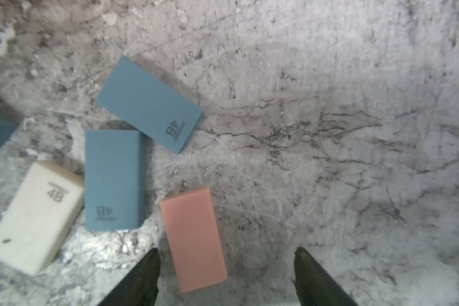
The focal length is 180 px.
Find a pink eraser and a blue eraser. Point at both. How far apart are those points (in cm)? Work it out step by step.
Pink eraser: pixel (187, 209), depth ≈ 8.8 cm
Blue eraser: pixel (135, 96), depth ≈ 8.7 cm
Offset in the image plane ≈ 5.6 cm
Depth offset = 8.8 − 8.7 = 0.1 cm
Total distance = √(offset in the image plane² + depth offset²) = √(5.6² + 0.1²) = 5.6 cm
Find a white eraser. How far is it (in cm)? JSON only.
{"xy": [46, 204], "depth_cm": 8.5}
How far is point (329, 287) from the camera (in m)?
0.068
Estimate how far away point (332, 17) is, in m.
0.105
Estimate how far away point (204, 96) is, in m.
0.099
